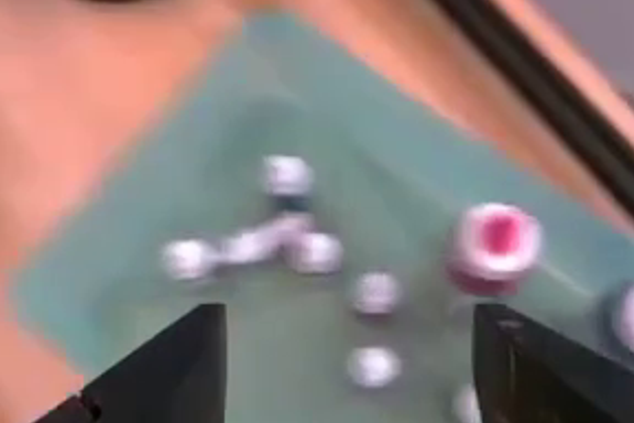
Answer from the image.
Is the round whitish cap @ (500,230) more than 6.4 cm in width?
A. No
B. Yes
A. No
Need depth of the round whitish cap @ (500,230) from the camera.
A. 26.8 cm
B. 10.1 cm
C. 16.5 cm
A. 26.8 cm
